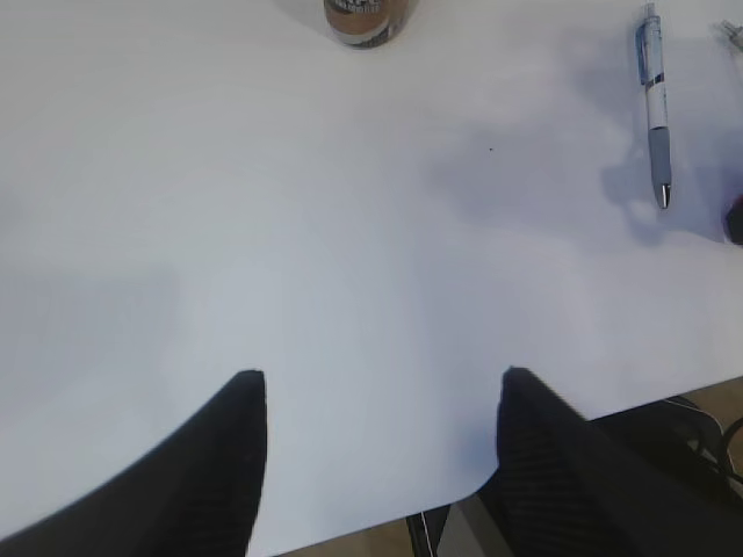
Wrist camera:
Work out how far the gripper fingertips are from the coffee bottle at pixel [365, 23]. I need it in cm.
The fingertips are 31.4 cm from the coffee bottle at pixel [365, 23].
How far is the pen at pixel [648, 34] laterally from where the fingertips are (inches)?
Something like 7.4 in right.
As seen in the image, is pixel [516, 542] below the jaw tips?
Yes.
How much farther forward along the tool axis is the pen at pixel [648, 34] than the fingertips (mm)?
About 334 mm, forward only.
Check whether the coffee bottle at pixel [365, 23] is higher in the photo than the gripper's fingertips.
Yes.
